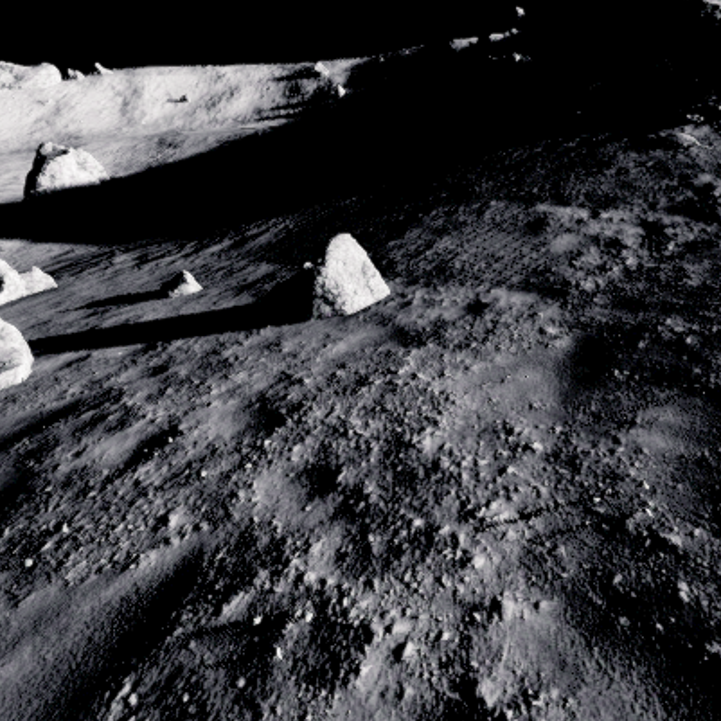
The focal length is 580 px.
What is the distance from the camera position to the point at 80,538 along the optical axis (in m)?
4.30

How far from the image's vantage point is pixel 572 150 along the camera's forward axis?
15.2 meters

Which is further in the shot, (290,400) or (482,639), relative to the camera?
(290,400)

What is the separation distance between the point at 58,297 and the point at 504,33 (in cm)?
2672

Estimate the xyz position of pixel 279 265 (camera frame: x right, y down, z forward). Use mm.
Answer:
(-1794, -2236, 13916)

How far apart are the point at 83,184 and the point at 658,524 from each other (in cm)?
3848

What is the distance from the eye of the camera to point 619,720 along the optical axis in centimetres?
214

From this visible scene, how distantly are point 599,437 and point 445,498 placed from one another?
1.23 m

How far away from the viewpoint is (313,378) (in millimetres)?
6283

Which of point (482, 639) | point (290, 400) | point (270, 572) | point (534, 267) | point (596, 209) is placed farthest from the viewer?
point (596, 209)

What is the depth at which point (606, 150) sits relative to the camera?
1405 cm

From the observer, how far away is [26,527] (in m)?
4.65

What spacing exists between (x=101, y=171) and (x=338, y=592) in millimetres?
39112

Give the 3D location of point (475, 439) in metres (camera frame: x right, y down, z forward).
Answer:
(0.91, 0.61, 4.36)

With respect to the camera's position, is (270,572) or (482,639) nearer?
(482,639)

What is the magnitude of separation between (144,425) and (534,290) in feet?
16.5

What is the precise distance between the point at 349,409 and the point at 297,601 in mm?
2283

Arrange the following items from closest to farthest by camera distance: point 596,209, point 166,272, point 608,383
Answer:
1. point 608,383
2. point 596,209
3. point 166,272

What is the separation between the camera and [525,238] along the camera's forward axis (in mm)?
9877

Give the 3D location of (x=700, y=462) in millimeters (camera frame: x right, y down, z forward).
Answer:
(2138, 644, 3343)

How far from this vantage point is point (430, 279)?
9501 millimetres

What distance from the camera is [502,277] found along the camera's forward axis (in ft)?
27.8

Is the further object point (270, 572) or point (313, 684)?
point (270, 572)
